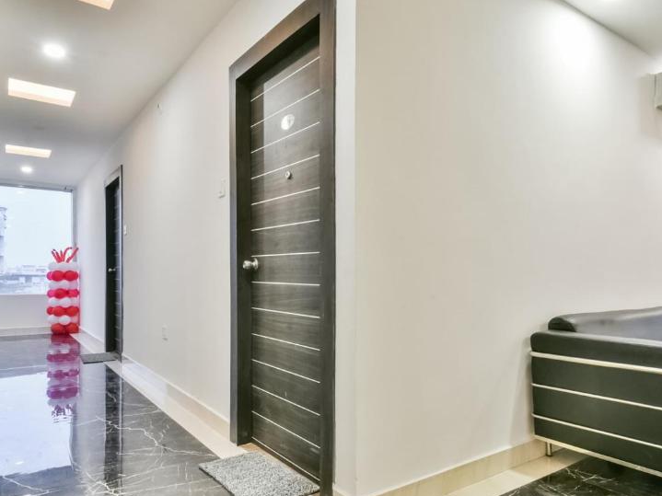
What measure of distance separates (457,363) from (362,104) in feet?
4.17

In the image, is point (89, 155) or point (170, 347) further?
point (89, 155)

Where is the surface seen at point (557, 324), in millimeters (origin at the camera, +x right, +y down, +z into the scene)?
(1211, 411, 2613)

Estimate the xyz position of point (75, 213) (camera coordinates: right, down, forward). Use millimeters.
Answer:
(-4832, -658, 8778)

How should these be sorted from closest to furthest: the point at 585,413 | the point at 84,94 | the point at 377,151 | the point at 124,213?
the point at 377,151
the point at 585,413
the point at 84,94
the point at 124,213

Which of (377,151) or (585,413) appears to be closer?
(377,151)

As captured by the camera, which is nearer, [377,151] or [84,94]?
[377,151]

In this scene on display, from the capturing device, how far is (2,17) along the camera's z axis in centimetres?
306

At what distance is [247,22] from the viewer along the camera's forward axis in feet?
9.24

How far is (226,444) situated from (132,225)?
310cm

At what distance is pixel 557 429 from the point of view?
8.27 ft

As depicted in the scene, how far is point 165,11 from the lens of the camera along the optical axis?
300 cm

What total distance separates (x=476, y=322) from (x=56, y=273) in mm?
7495

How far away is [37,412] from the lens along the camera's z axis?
11.0 feet

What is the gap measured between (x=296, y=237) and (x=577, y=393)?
1.61 m

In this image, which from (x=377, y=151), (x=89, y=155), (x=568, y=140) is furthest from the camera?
(x=89, y=155)

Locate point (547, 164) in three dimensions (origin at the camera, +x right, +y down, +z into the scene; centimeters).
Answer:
(122, -47, 277)

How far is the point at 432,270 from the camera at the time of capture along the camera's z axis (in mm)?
2185

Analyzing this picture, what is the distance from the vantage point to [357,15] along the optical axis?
193 centimetres

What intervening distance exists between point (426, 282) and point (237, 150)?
1438 millimetres

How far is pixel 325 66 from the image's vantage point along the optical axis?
207 cm

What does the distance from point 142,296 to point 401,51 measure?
12.2ft

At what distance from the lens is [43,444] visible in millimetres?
2741
